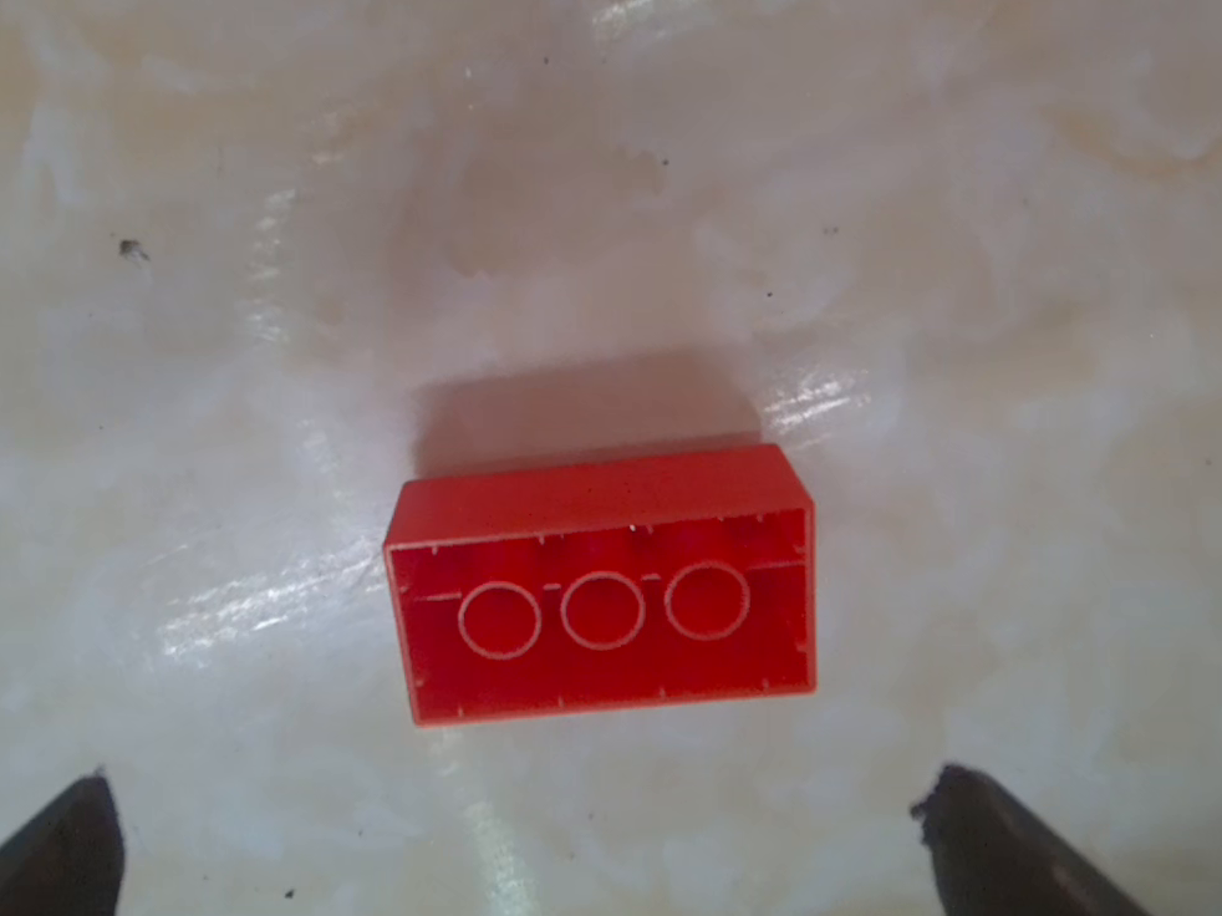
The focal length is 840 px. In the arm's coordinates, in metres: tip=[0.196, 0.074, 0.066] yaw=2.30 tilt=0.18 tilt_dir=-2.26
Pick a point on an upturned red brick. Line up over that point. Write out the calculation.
Upturned red brick: at (602, 590)
Going straight down, the gripper lands at: (526, 636)
Offset right in the picture ≈ 0.011 m
Offset up in the picture ≈ 0.006 m
Picture right, in the arm's axes = (cos(yaw), sin(yaw)) = (cos(2.30), sin(2.30)) = (-0.666, 0.746)
Picture up, in the arm's axes = (-sin(yaw), cos(yaw)) = (-0.746, -0.666)
Move = offset right × picture right + offset up × picture up = 0.011 × (-0.666, 0.746) + 0.006 × (-0.746, -0.666) = (-0.012, 0.004) m
Goal = tip + move = (0.196, 0.074) + (-0.012, 0.004) = (0.184, 0.078) m
Length of the move = √((-0.012)² + 0.004²) = 0.013 m
Lined up before moving (within 0.02 m)? 0.013 < 0.02, so yes
